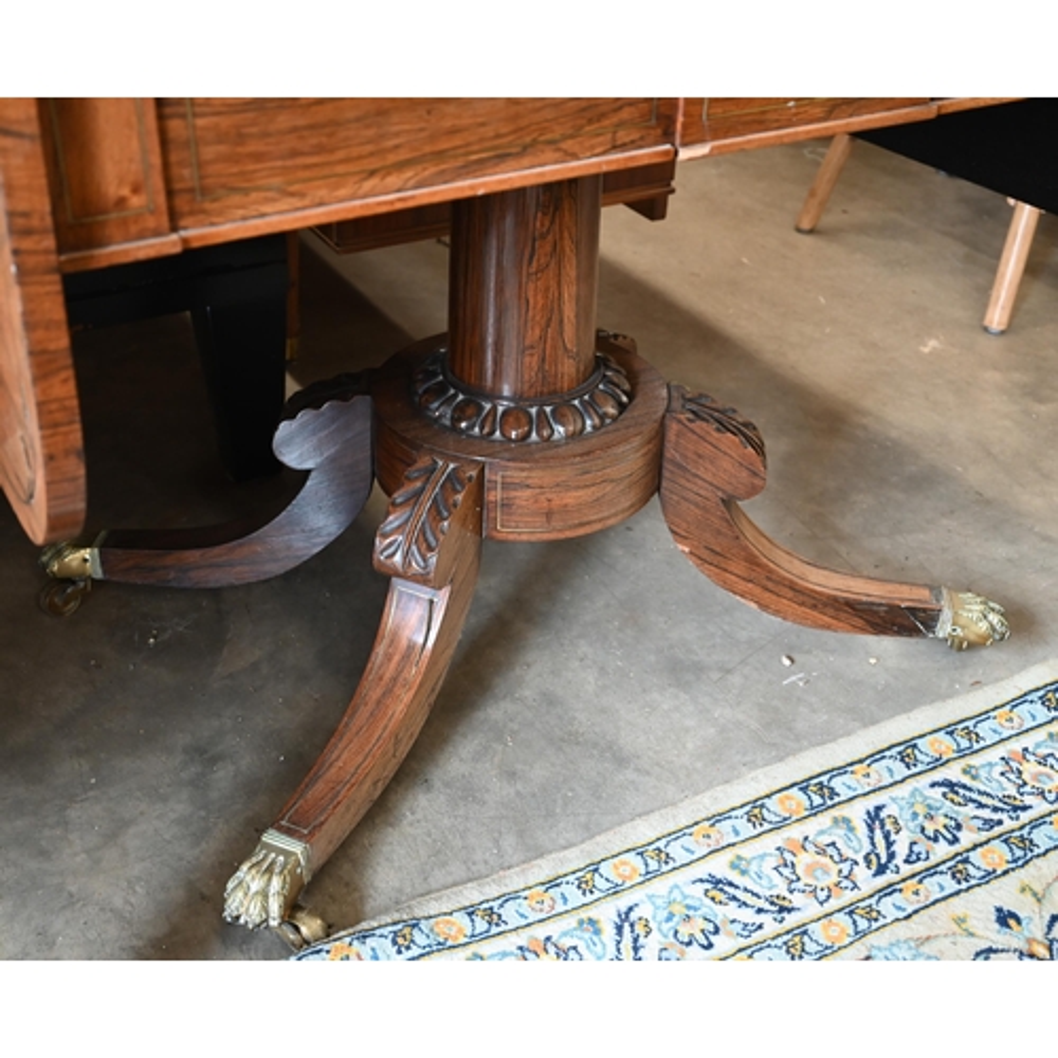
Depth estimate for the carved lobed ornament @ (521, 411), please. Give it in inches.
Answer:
79.6
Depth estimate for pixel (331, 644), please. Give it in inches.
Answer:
88.5
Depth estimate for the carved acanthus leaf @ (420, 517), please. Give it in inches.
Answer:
76.5
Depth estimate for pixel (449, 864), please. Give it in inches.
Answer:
77.9
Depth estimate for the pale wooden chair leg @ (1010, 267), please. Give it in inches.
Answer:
118.2
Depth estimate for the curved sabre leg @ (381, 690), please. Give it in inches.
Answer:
78.6
